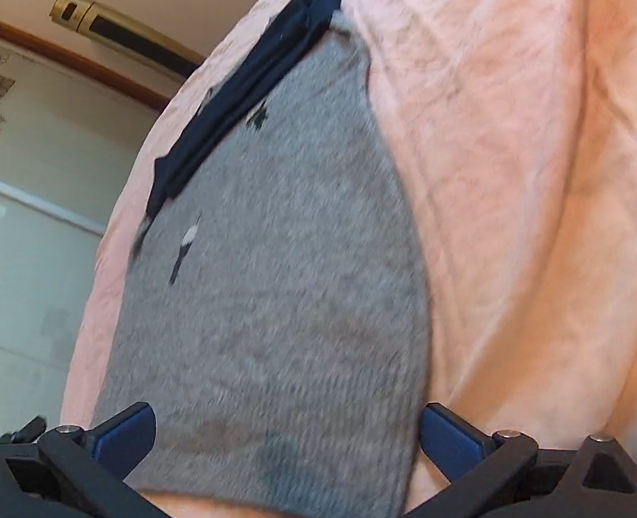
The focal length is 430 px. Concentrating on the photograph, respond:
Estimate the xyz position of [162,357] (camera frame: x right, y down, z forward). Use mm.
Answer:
(-133, 82, 339)

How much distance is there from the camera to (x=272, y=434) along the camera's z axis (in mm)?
192

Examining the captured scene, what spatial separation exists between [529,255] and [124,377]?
0.410 m

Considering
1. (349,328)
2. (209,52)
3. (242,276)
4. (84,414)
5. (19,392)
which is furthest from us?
(209,52)

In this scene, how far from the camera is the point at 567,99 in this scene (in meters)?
0.138

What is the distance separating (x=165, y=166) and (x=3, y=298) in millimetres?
679

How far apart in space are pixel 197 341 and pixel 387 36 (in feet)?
0.851

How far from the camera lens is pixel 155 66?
1344mm

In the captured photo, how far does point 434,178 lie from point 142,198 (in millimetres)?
640

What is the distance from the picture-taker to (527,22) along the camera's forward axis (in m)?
0.168

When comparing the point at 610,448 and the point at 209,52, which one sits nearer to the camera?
the point at 610,448

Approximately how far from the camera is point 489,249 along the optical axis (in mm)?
148

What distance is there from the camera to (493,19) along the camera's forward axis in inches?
7.43

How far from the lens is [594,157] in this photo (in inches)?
4.84

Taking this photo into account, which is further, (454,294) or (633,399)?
(454,294)

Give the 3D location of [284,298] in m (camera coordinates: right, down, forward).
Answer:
(-0.018, 0.022, 0.233)

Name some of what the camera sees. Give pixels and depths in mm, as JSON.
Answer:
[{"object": "pink bedspread", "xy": [578, 210], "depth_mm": 123}]

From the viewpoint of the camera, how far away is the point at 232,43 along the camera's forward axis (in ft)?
2.283
